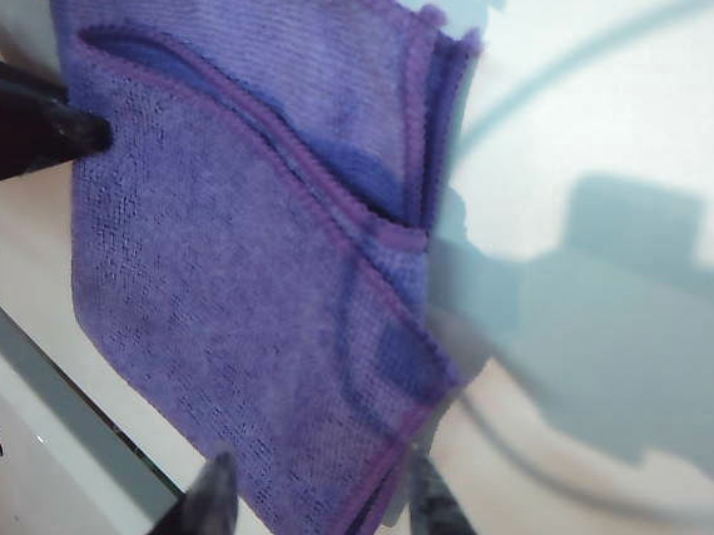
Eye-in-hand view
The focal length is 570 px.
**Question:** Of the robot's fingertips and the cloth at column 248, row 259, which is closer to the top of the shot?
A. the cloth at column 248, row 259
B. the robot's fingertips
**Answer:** A

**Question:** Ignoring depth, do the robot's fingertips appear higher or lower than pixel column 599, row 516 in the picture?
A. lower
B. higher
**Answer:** B

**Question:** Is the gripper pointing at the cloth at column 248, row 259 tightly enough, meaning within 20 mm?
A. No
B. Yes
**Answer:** A

